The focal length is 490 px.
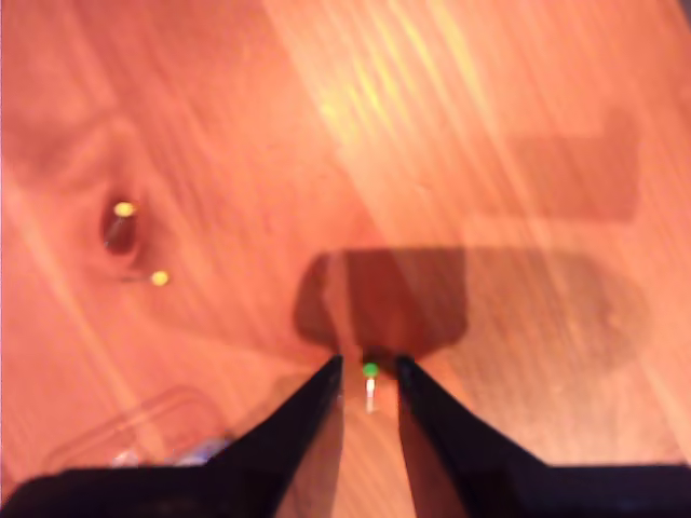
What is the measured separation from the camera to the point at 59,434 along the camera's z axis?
0.150m

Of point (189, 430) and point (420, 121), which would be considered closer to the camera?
point (420, 121)

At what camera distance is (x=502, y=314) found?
0.129 metres

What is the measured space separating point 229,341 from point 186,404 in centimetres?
2.4

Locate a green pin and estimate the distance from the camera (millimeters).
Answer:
(370, 370), 135 millimeters

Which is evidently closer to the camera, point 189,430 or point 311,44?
point 311,44

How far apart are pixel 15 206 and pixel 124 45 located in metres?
0.056

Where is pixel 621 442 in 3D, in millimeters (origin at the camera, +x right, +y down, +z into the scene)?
(71, 47, 130)

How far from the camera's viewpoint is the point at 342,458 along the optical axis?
0.460 ft

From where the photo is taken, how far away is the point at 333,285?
13.3cm

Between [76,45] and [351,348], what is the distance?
110 mm

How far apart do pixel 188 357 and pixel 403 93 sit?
0.309 feet

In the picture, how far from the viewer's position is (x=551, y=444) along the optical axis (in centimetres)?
13.2

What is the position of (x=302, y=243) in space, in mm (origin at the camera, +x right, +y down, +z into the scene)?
(-14, -6, 132)

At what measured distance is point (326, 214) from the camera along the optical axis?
13.0 cm

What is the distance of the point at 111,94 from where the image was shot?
0.434ft

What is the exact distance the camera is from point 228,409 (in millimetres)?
142
